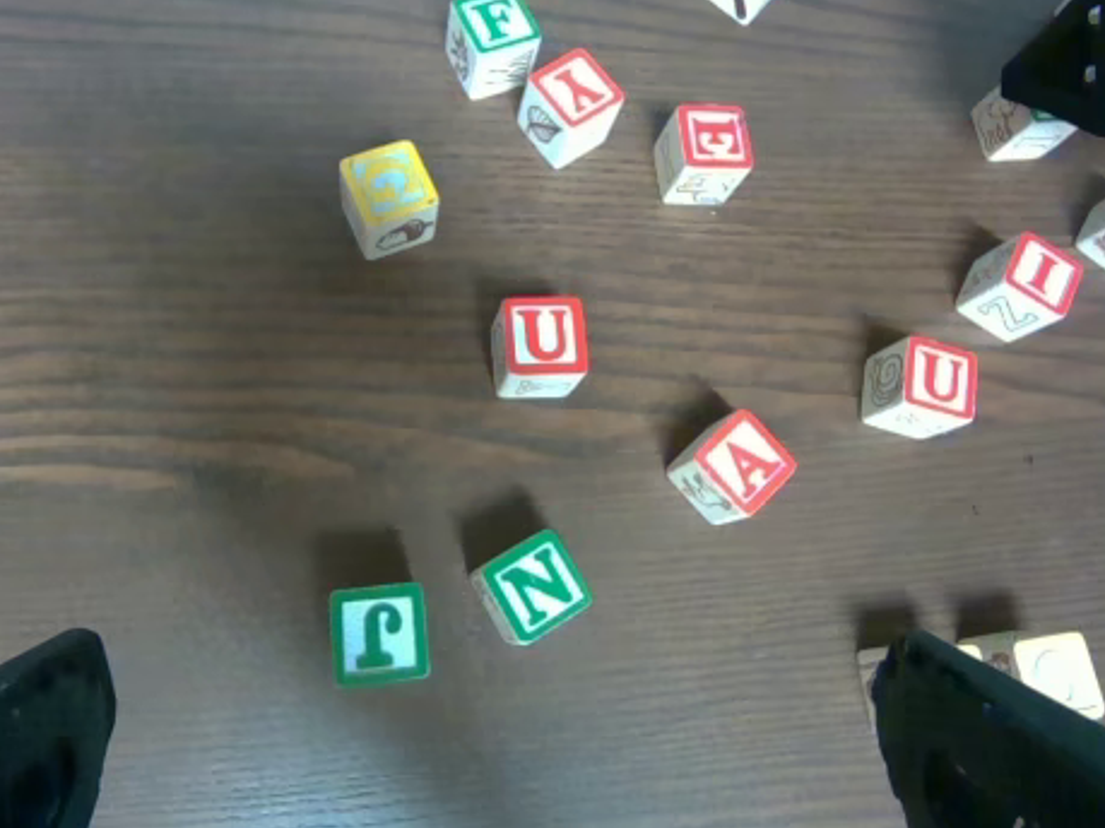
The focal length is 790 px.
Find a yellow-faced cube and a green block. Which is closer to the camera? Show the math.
Yellow-faced cube: pixel (388, 184), depth ≈ 29.6 cm
Green block: pixel (376, 612), depth ≈ 25.3 cm
Comparison: 25.3 < 29.6
Closer: green block
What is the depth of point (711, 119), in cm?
32.5
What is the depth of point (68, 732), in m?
0.089
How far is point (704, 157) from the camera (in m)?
0.320
